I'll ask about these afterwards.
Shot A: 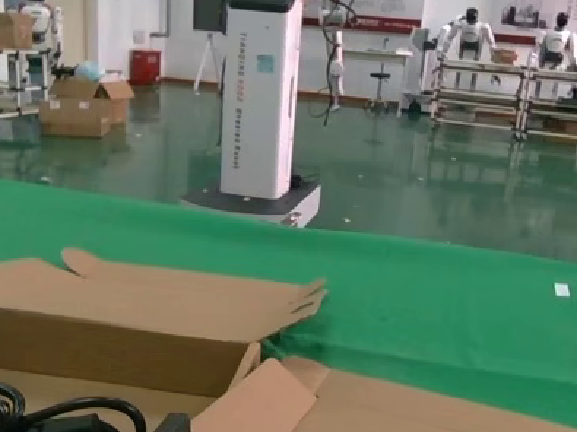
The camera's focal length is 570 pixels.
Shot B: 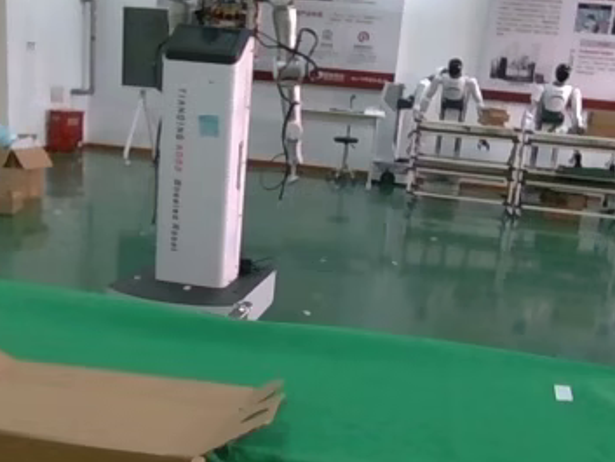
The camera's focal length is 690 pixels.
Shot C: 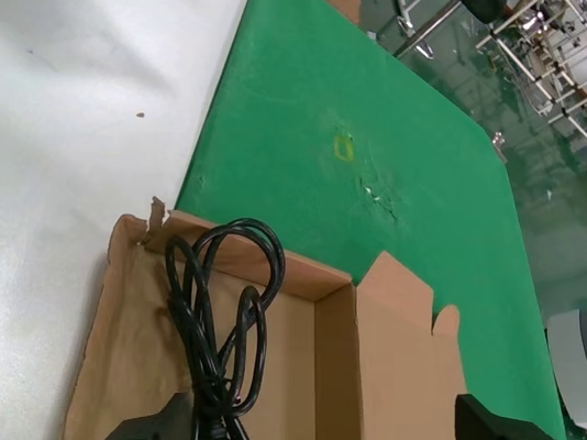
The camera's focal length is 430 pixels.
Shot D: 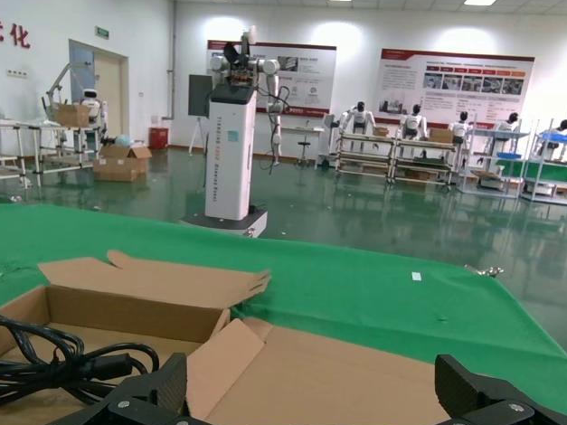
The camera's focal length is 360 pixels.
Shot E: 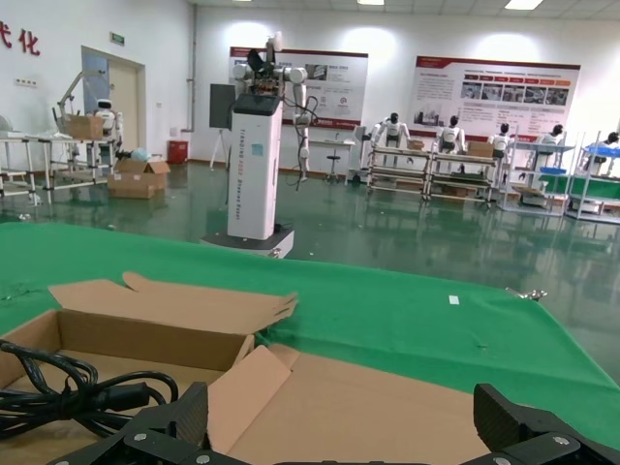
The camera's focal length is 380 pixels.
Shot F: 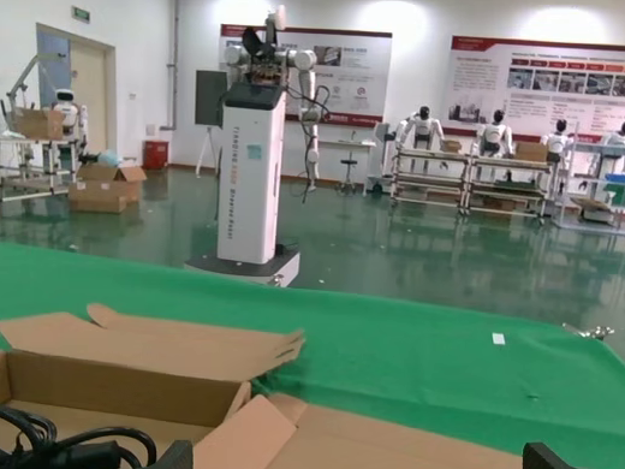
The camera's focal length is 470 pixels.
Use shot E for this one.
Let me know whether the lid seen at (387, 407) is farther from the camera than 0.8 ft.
Yes.
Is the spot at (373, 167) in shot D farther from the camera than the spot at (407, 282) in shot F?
Yes.
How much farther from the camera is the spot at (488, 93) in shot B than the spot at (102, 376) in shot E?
19.7 ft.
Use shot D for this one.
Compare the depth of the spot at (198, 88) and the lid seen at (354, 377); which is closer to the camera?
The lid seen at (354, 377).
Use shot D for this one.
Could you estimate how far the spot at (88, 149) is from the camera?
Approx. 16.8 ft.
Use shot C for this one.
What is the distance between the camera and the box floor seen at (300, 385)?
Approx. 1.2 ft.
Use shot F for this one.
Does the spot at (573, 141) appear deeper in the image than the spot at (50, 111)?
Yes.
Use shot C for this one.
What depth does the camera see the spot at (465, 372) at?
Approx. 1.7 ft.
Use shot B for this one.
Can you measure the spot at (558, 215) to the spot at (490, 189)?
Approx. 2.1 ft.
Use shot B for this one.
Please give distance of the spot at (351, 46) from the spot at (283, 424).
Approx. 20.6 ft.
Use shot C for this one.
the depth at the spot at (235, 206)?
Approx. 1.3 ft.
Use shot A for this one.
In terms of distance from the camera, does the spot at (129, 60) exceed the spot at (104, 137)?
Yes.
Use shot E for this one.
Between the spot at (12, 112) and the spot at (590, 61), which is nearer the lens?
The spot at (12, 112).
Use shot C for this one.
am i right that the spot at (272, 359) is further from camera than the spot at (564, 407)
No.
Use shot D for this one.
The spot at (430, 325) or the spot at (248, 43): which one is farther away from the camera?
The spot at (248, 43).
